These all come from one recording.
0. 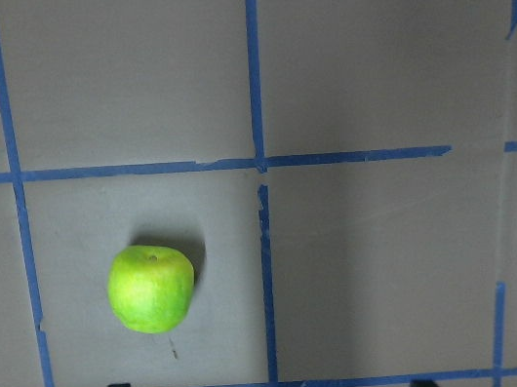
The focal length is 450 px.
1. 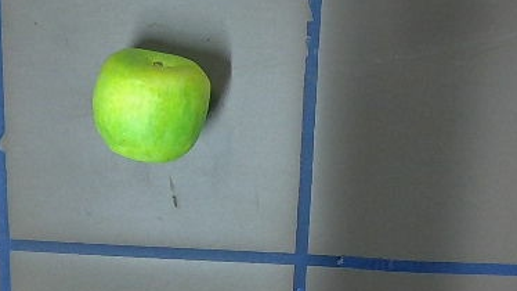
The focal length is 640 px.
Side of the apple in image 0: left.
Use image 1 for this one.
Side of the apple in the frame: left.
